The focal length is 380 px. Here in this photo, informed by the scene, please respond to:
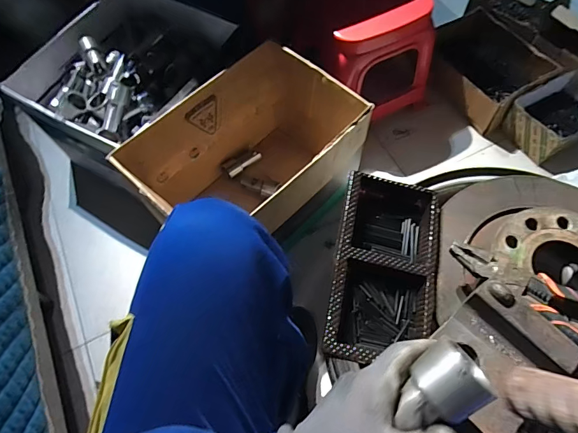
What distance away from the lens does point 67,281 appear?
0.804 m

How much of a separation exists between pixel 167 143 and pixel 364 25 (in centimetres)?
43.4

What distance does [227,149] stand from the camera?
81.6 cm

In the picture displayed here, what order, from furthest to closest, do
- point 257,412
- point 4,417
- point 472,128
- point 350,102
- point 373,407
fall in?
1. point 472,128
2. point 350,102
3. point 4,417
4. point 257,412
5. point 373,407

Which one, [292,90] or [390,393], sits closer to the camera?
[390,393]

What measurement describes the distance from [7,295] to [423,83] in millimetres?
904

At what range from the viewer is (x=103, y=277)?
2.648 feet

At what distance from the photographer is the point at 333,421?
257 mm

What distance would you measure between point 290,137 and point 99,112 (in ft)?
1.333

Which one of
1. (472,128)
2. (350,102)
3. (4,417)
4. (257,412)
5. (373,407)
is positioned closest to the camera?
(373,407)

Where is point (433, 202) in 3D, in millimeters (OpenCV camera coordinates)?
(180, -18, 475)

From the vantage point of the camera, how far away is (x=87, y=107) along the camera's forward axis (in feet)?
2.398

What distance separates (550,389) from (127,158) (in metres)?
0.627

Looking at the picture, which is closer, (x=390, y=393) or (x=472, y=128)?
(x=390, y=393)

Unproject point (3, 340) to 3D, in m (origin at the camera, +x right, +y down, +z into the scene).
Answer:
(-0.393, 0.171, 0.525)

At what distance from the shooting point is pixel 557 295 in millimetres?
383

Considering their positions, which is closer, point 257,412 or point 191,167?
point 257,412

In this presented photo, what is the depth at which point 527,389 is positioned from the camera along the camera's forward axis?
17.8cm

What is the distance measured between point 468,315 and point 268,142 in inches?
25.50

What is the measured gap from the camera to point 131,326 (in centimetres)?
33.8

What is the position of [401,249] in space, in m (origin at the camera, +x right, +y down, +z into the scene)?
(0.140, 0.041, 0.477)

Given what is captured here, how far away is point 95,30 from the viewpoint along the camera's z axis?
0.757m

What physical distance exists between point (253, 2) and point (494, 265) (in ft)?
2.260
